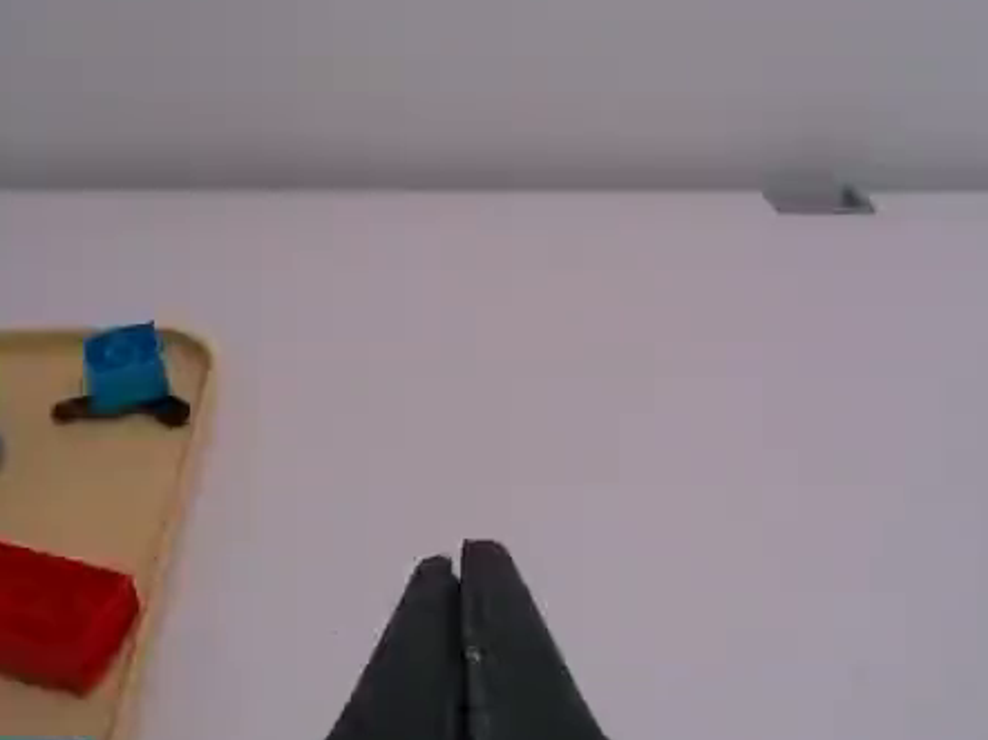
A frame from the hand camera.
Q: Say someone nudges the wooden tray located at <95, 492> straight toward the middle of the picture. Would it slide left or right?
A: right
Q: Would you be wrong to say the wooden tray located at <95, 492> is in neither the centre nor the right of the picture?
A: no
